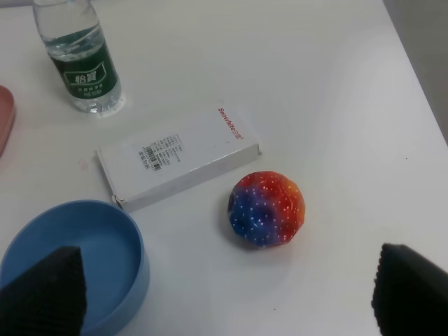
gripper opening for the ball located at (267, 208) (mm): 67
